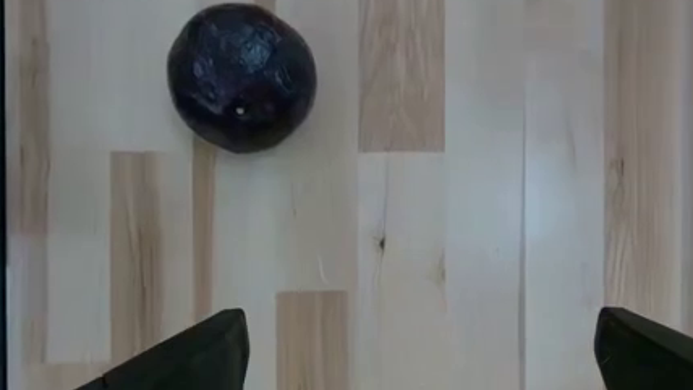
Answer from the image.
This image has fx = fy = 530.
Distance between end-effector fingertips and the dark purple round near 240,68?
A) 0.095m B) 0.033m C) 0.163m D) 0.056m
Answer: C)
